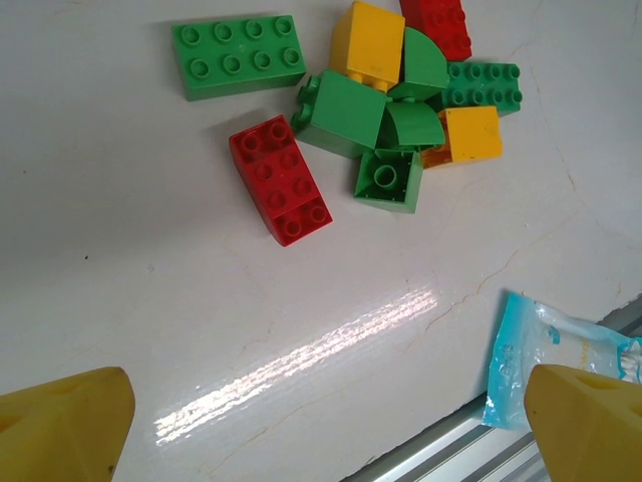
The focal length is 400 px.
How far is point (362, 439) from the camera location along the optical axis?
247 millimetres

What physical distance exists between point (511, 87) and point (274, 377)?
0.787ft

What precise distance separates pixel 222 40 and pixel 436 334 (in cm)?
21.8

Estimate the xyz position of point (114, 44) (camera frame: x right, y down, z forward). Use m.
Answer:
(-0.104, -0.099, 0.197)

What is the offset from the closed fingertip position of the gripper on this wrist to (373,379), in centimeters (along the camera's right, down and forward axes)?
(3.2, 5.3, 15.6)

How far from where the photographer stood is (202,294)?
21.3 cm

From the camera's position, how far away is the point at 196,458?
213 millimetres

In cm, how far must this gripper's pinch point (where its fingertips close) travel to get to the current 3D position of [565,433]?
5.0

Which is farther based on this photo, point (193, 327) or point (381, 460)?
point (381, 460)

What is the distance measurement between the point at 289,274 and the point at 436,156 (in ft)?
0.38

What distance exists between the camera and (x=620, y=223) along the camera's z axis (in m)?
0.33

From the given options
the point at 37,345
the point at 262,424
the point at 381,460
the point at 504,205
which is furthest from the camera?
the point at 504,205

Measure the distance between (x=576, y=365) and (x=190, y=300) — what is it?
0.933 ft

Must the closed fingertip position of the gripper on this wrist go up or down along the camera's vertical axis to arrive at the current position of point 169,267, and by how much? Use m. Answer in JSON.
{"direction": "up", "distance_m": 0.021}

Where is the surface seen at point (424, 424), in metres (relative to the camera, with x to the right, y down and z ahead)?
(0.069, 0.123, 0.263)

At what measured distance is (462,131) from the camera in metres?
0.23

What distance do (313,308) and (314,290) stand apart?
1.1 centimetres

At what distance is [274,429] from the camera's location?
0.23m

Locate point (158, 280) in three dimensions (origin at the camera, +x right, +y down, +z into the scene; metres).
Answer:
(-0.085, 0.021, 0.206)

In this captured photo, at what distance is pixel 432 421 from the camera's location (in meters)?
0.27

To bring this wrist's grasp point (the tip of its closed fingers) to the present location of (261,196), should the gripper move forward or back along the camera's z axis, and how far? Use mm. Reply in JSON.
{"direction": "forward", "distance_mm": 110}

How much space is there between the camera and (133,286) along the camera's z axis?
0.20m

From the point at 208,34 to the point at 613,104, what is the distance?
0.33 meters

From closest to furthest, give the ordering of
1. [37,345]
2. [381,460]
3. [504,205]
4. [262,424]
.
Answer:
[37,345]
[262,424]
[381,460]
[504,205]

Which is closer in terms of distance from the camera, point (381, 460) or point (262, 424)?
point (262, 424)

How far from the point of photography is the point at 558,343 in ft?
0.96

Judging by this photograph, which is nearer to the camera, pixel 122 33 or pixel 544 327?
pixel 122 33
